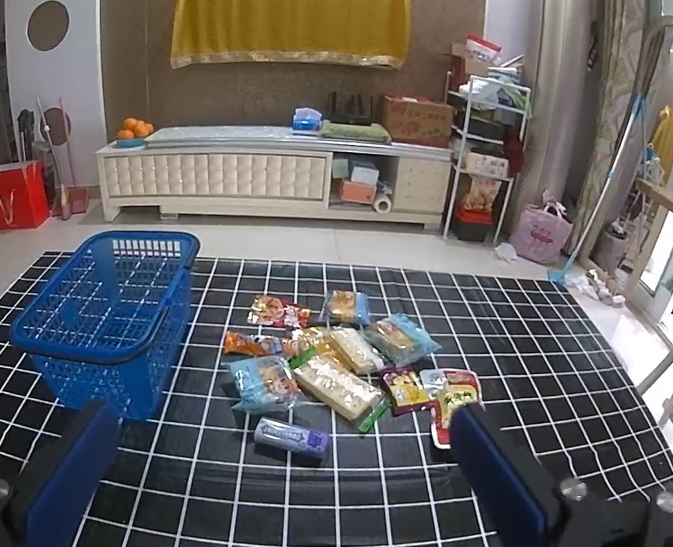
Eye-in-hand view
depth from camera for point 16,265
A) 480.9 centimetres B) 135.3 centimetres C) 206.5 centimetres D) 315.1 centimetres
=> B
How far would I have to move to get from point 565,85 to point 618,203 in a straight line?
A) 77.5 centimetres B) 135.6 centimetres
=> A
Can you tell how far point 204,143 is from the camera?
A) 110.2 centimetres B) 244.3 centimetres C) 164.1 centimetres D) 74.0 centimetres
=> C
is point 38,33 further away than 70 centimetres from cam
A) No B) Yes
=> B
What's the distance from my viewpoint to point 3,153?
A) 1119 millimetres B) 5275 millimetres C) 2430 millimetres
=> C
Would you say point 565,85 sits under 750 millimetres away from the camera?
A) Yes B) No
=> B
